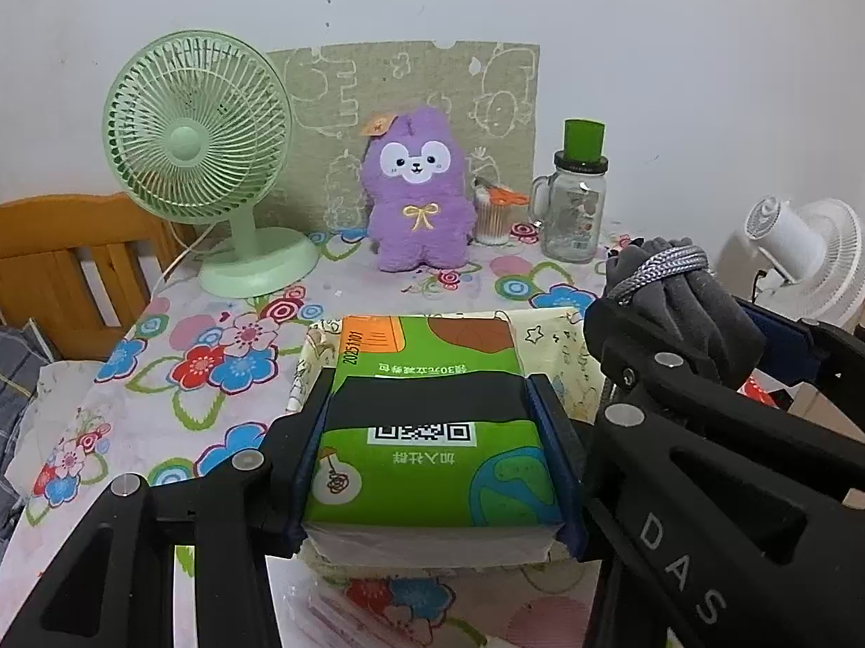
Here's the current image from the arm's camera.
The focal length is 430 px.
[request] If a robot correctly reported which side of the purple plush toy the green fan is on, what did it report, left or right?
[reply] Left.
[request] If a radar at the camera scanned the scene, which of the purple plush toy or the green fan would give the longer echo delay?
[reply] The purple plush toy.
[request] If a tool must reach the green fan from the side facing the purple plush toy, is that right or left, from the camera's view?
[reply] Right.
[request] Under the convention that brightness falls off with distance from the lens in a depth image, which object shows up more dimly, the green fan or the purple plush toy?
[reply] The purple plush toy.
